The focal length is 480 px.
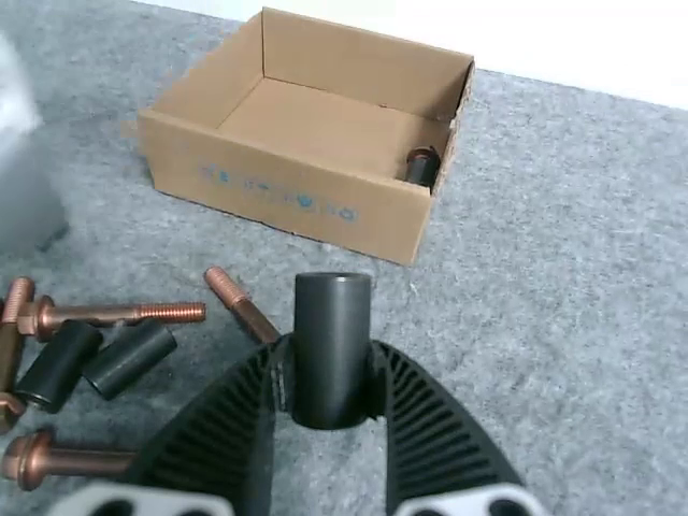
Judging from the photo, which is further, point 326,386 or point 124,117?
point 124,117

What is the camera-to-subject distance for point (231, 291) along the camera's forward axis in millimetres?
229

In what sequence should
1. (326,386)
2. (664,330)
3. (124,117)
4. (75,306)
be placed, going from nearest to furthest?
(326,386), (75,306), (664,330), (124,117)

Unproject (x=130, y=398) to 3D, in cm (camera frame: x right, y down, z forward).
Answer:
(-9.1, 5.6, 19.6)

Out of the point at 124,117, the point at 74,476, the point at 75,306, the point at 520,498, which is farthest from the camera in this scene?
the point at 124,117

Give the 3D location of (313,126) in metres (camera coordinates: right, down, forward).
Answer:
(-0.029, -0.091, 0.333)

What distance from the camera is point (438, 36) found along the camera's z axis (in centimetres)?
40.8

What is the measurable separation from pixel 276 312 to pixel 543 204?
18.0cm

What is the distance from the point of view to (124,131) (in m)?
0.311

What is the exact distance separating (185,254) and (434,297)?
12.9cm

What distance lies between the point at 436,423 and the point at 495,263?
0.181 m

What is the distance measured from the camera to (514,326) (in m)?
0.237

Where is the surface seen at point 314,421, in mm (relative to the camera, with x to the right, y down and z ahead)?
(-10, 40, 118)

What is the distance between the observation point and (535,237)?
11.07 inches

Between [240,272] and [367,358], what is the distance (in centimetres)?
13.6

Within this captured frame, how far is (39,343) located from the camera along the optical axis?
20.8 cm

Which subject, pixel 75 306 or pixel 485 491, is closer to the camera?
pixel 485 491

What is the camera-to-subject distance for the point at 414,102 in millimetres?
347

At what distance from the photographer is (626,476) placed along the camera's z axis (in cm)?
19.3

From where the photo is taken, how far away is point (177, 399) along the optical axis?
0.197 metres

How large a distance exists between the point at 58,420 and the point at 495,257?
217mm

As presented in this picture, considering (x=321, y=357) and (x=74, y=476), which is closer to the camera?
(x=321, y=357)

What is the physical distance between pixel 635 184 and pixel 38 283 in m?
0.355
